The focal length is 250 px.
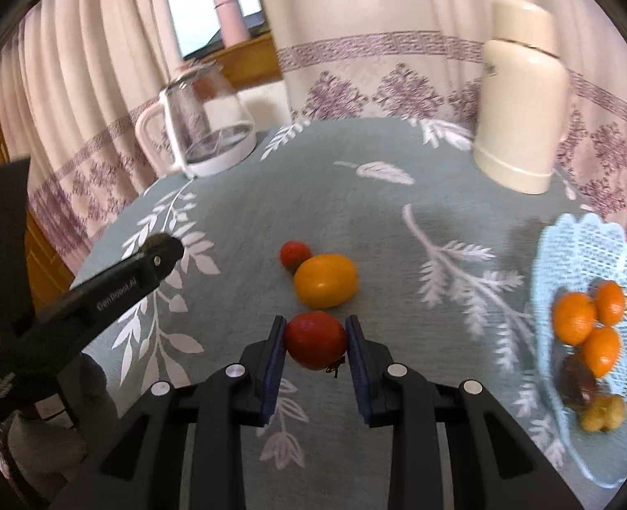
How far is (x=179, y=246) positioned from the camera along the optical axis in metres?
0.17

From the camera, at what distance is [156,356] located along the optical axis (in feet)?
0.58

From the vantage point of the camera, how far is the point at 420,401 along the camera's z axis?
58 mm

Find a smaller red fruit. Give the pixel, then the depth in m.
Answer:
[295,253], 0.201 m

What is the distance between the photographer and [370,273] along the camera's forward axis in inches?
7.68

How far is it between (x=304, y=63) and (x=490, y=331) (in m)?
0.51

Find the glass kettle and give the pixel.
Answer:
[204, 123]

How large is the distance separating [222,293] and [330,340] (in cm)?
13.8

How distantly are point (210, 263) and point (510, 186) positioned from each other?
0.36 m

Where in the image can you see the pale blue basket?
[581,234]

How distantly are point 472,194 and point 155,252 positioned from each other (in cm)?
30.6

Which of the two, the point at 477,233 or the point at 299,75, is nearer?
the point at 477,233

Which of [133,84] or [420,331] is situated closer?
[420,331]

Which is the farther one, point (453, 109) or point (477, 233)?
point (453, 109)

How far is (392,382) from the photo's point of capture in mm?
69

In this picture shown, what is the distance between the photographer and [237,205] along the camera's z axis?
0.989 feet

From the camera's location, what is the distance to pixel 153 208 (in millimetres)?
355

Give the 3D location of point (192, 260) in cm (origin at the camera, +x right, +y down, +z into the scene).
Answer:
(-13.0, 0.6, 24.8)

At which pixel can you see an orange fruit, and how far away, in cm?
(326, 280), 16.9 cm

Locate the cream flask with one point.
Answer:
(520, 98)

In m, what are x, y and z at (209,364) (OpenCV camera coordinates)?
(-0.078, 0.083, 0.166)

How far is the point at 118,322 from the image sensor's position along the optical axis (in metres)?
0.21
